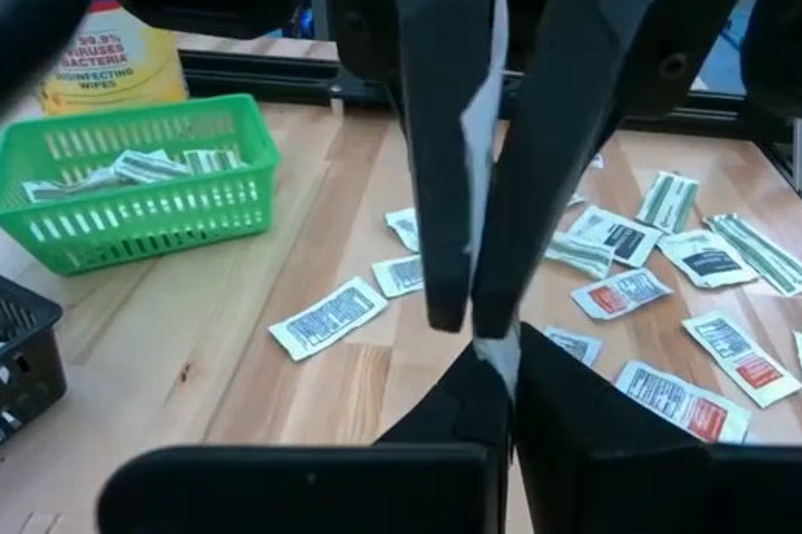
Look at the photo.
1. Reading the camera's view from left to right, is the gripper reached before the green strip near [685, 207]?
yes
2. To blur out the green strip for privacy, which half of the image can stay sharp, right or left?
left
